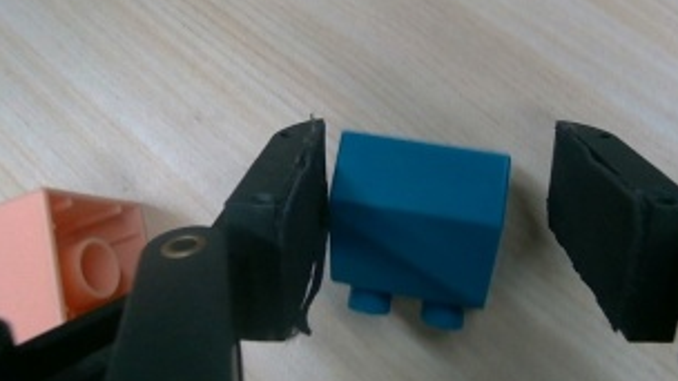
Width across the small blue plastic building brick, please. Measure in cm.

2.9 centimetres

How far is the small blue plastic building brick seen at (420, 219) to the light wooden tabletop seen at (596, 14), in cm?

7.9 centimetres

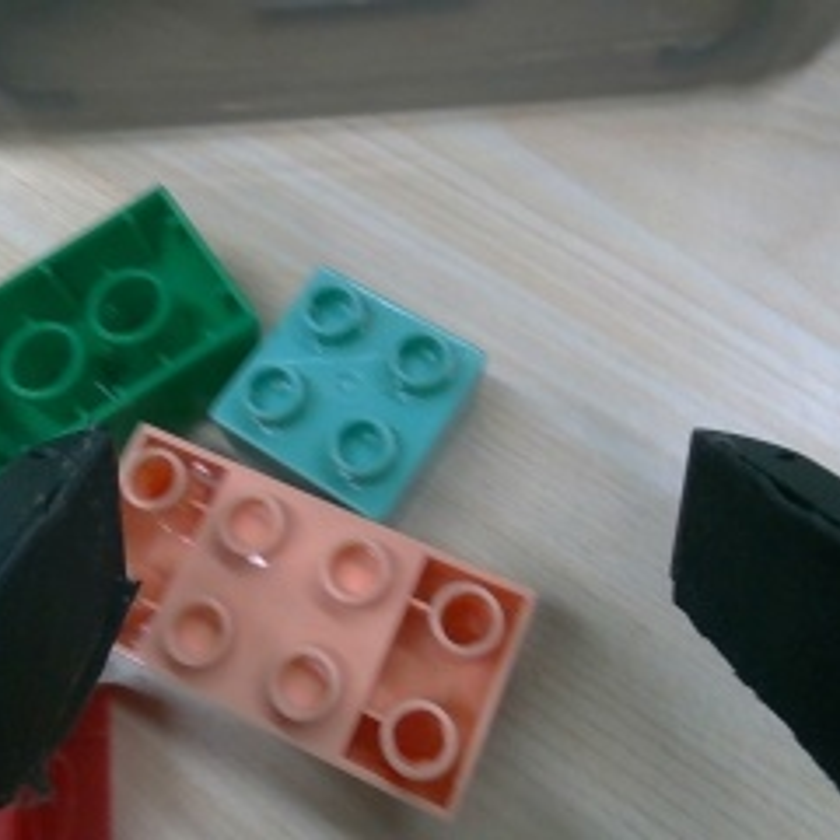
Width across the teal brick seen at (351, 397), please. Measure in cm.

3.1 centimetres

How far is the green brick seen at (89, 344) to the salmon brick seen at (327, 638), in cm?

6.2 centimetres

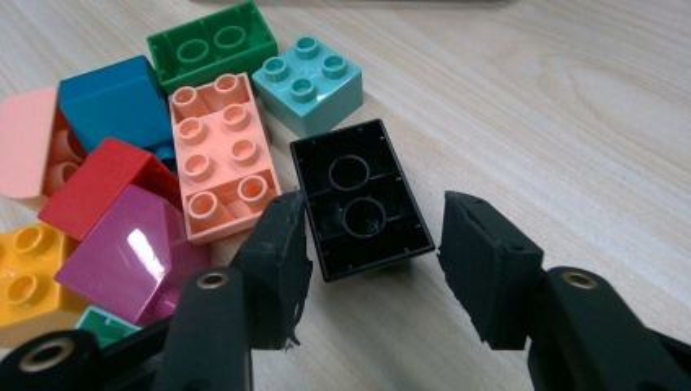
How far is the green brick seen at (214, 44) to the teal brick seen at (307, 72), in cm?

4.9 centimetres

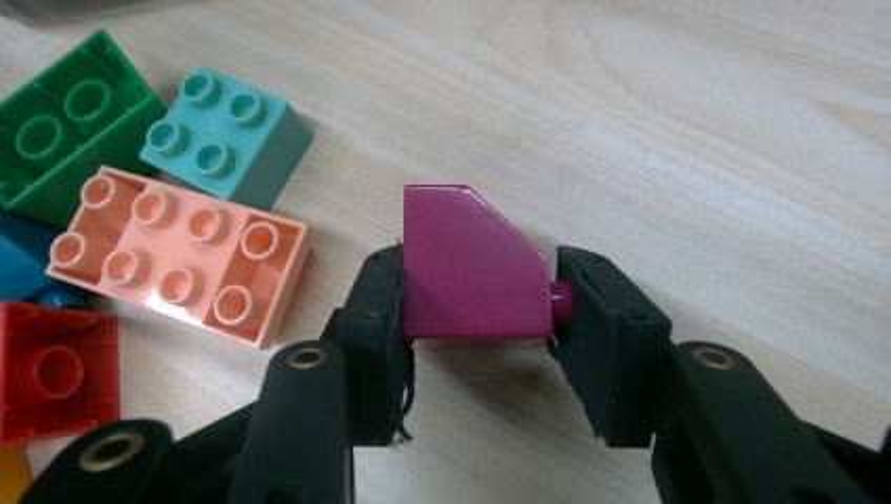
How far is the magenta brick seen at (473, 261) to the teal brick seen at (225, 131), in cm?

8.0 centimetres

